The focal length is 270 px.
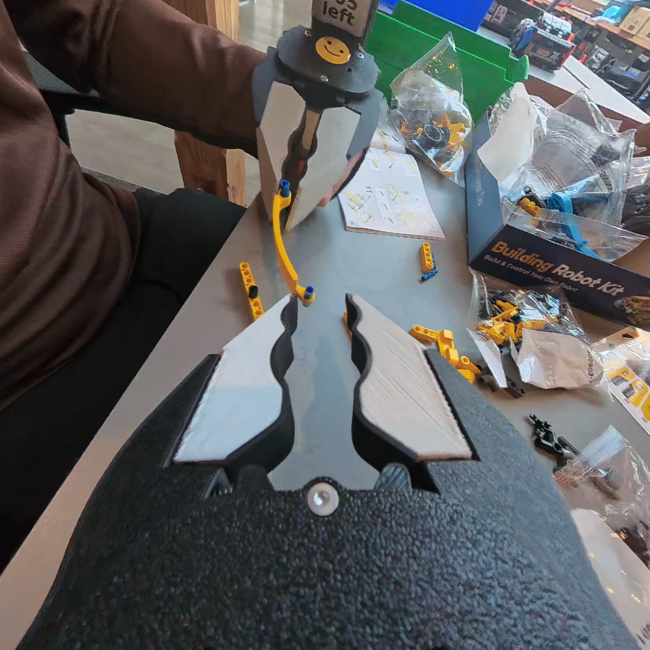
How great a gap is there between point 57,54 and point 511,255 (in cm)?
50.9

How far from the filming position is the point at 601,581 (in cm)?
14.8

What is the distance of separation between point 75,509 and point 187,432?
129 millimetres

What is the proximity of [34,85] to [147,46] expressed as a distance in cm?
11.8

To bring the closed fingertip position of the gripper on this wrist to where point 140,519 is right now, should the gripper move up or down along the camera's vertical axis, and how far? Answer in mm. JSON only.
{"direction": "down", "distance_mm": 51}

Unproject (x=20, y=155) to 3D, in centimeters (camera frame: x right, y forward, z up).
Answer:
(-22.5, 20.1, 12.5)

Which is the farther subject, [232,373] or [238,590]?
[232,373]

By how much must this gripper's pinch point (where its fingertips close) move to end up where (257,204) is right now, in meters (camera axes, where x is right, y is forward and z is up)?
(-0.070, 0.133, 0.112)

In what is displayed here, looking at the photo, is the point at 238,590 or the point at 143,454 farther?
the point at 143,454

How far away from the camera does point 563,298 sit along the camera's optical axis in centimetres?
28.2

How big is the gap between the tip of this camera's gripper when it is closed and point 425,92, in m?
0.39

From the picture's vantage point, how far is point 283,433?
70 mm

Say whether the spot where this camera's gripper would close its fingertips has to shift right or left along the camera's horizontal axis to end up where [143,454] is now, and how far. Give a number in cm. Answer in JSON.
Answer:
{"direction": "left", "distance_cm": 4.2}

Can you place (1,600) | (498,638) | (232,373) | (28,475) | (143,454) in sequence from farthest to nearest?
(28,475) → (1,600) → (232,373) → (143,454) → (498,638)

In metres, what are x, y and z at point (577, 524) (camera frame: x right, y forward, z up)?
(0.147, 0.159, -0.116)

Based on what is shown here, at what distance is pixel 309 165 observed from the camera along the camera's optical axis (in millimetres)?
175

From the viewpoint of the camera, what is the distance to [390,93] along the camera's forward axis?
50.5cm

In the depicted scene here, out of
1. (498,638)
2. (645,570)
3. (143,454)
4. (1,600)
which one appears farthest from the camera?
(645,570)

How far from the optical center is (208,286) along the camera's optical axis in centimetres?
22.0

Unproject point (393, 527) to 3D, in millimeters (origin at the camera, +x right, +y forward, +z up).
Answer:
(12, 48, -36)

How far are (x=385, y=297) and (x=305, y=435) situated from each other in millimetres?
145

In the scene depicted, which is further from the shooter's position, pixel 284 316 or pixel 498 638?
pixel 284 316

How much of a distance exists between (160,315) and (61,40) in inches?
11.03

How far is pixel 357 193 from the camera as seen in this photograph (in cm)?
33.4

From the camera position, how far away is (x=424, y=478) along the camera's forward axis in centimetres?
6.2

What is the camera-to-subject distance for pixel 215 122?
30.7 cm

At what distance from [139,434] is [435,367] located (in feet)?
0.28
